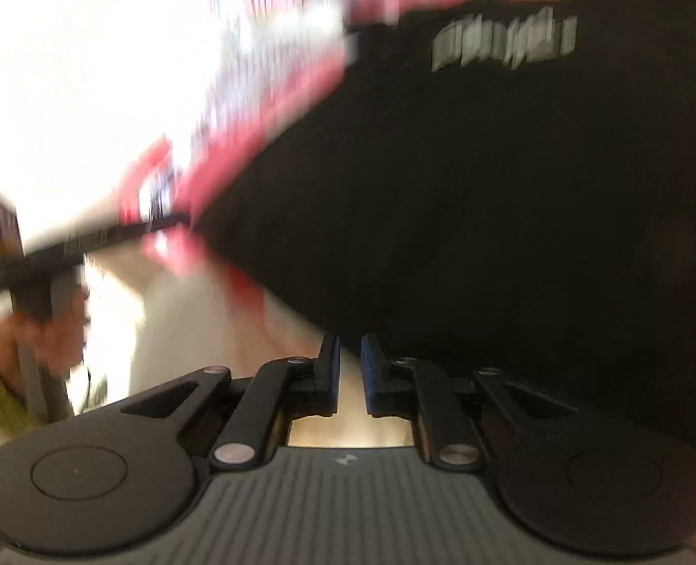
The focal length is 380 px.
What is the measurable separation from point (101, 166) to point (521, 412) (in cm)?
113.8

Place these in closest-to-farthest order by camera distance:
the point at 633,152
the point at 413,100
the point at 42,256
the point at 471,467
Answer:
the point at 471,467, the point at 633,152, the point at 42,256, the point at 413,100

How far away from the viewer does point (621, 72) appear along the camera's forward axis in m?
0.179

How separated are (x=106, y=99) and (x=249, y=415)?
1105 millimetres

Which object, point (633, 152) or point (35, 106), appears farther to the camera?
point (35, 106)

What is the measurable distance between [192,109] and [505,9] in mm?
533

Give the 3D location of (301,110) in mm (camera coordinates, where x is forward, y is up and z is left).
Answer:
(444, 217, 59)

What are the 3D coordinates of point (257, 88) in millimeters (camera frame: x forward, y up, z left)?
(589, 337, 159)

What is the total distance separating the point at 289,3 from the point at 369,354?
963 millimetres

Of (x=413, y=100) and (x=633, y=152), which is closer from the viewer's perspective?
(x=633, y=152)

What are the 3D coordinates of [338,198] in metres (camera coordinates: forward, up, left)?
(0.272, 0.061, 0.007)

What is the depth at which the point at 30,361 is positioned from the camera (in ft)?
0.683

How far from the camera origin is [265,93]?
1.945 feet

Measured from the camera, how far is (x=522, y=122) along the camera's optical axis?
0.688 feet

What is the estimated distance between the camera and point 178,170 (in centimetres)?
63.3

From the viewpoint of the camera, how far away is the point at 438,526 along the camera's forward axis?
0.147 feet

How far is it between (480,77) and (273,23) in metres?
0.585

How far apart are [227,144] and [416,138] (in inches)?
14.81

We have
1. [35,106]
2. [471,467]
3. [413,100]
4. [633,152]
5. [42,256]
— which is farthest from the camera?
[35,106]

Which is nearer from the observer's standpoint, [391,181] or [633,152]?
[633,152]

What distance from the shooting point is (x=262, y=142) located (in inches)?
17.53

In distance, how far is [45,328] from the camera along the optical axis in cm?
21.5

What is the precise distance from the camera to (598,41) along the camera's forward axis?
0.698 feet
